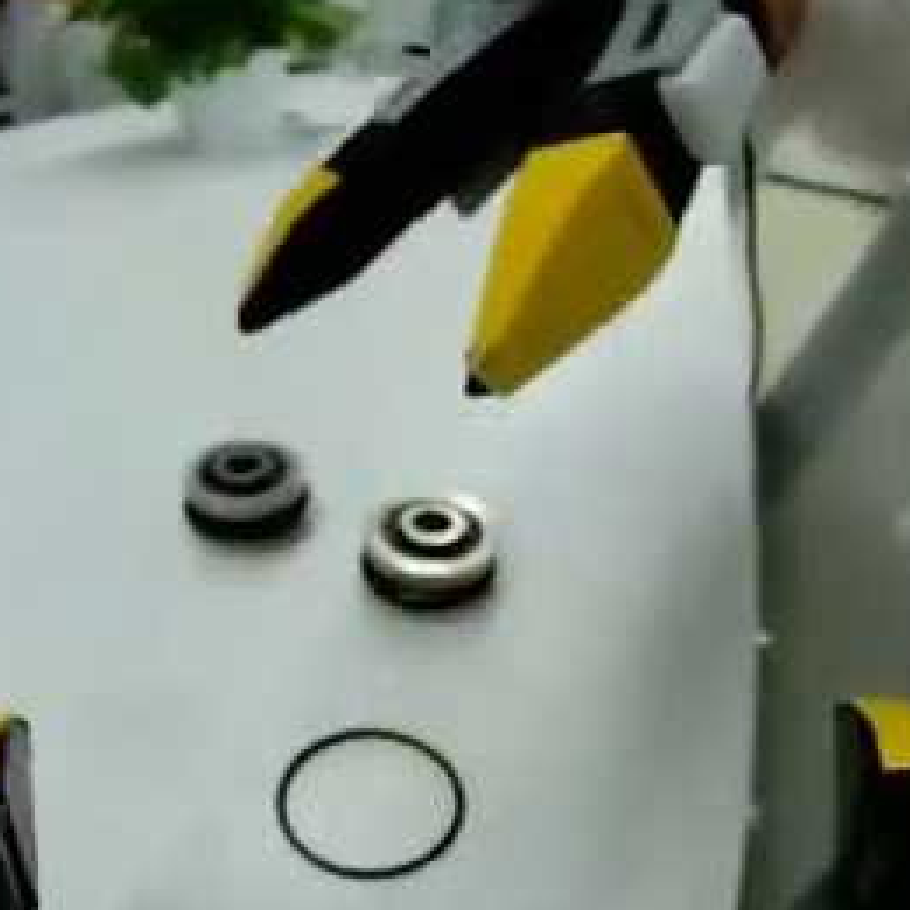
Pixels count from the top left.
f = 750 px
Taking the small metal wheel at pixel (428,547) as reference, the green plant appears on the left side in the photo.
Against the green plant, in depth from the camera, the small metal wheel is closer.
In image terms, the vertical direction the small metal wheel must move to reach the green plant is up.
